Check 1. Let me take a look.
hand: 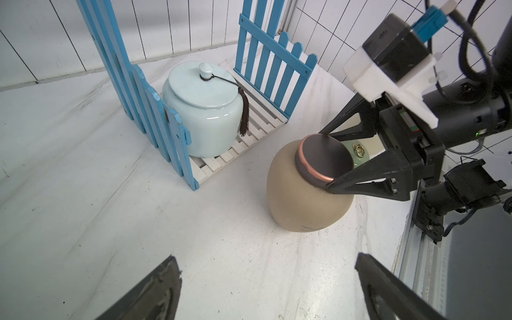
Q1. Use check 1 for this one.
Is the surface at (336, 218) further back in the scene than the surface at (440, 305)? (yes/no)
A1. No.

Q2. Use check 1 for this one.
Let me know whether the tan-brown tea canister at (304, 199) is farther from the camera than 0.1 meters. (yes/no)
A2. Yes.

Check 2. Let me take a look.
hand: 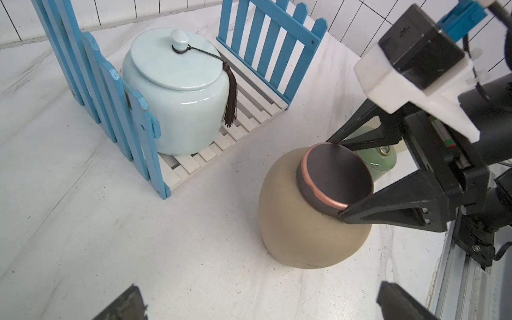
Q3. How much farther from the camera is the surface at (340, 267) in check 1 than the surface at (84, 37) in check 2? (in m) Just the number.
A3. 0.110

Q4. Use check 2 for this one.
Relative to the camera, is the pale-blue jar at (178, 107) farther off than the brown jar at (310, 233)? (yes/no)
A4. Yes.

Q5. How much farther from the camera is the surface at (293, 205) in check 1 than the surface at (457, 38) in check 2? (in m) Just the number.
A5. 0.089

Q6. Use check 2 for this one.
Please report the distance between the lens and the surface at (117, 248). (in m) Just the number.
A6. 0.267

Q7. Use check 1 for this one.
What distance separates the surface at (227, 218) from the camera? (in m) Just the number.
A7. 0.303

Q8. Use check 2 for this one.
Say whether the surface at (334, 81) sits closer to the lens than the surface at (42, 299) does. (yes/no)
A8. No.

